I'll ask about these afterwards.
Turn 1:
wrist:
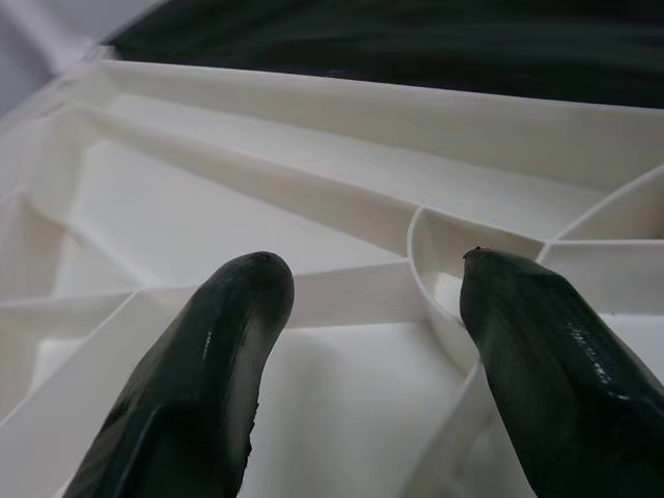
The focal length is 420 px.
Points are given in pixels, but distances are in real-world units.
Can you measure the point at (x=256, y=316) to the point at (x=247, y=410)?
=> A straight line from the point at (x=256, y=316) to the point at (x=247, y=410) would be 0.016 m long.
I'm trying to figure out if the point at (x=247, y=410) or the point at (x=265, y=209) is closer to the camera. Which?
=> Comparing the point at (x=247, y=410) and the point at (x=265, y=209), the smaller distance from the camera belongs to the point at (x=247, y=410).
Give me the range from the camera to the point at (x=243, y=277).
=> The camera's distance to the point at (x=243, y=277) comes out to 0.081 m.
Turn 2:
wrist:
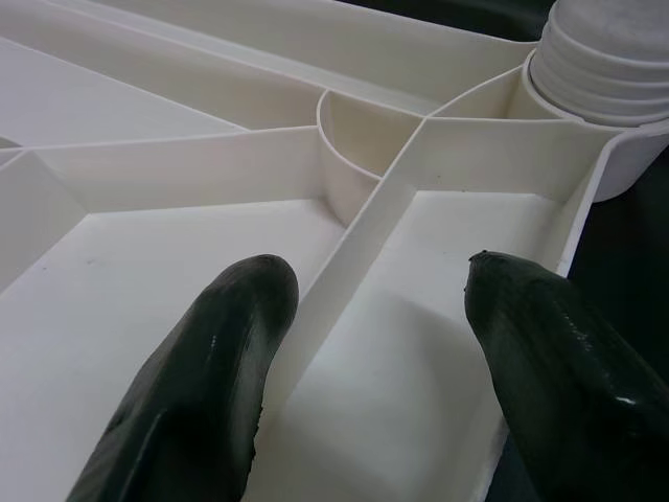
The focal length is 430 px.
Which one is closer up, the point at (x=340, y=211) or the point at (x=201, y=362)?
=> Checking the point at (x=340, y=211) against the point at (x=201, y=362), the one with less depth is the point at (x=201, y=362).
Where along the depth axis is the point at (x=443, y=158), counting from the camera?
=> The range from the camera to the point at (x=443, y=158) is 0.167 m.
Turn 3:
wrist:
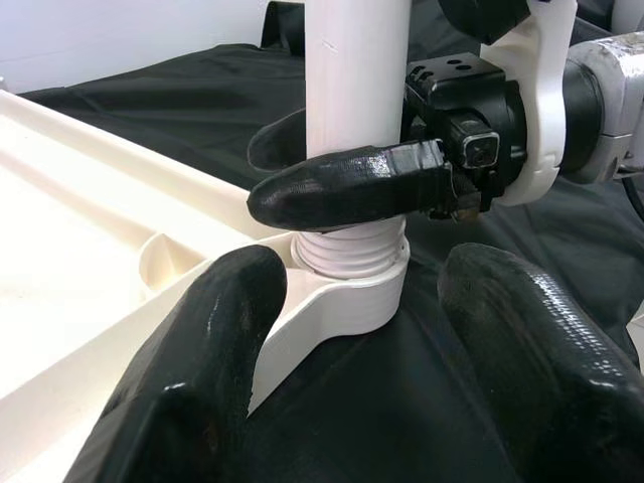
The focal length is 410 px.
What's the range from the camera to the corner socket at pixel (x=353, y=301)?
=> The corner socket at pixel (x=353, y=301) lies at roughly 0.169 m from the camera.
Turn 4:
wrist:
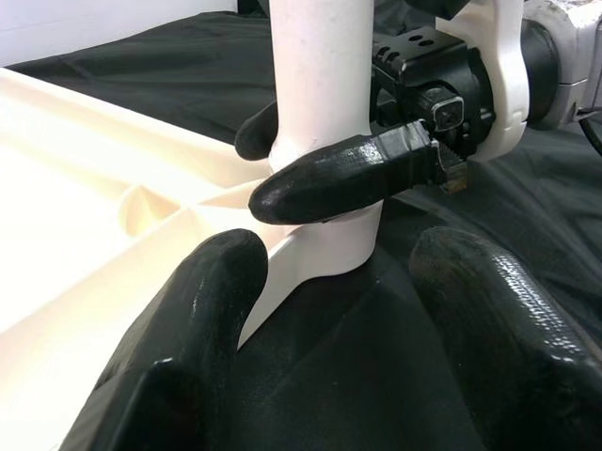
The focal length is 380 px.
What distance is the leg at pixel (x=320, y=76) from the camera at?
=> The range from the camera to the leg at pixel (x=320, y=76) is 0.127 m.
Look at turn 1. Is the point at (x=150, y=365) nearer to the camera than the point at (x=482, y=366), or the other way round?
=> Of the point at (x=482, y=366) and the point at (x=150, y=365), the lower depth value goes to the point at (x=150, y=365).
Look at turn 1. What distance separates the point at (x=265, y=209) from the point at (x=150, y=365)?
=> The point at (x=265, y=209) and the point at (x=150, y=365) are 0.133 m apart.
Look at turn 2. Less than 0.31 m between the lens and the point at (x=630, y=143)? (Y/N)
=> Y
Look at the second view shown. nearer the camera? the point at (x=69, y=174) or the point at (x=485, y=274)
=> Depth-wise, of the point at (x=69, y=174) and the point at (x=485, y=274), the nearer is the point at (x=485, y=274).
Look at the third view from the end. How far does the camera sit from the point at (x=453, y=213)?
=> Relative to the camera, the point at (x=453, y=213) sits at a depth of 0.166 m.
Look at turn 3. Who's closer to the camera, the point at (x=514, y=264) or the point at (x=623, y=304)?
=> Out of the point at (x=514, y=264) and the point at (x=623, y=304), closest to the camera is the point at (x=514, y=264).
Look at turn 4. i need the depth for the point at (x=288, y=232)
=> The estimated depth of the point at (x=288, y=232) from the camera is 0.153 m.
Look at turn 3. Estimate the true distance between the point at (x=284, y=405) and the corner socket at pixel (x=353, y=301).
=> The Euclidean distance from the point at (x=284, y=405) to the corner socket at pixel (x=353, y=301) measures 0.049 m.
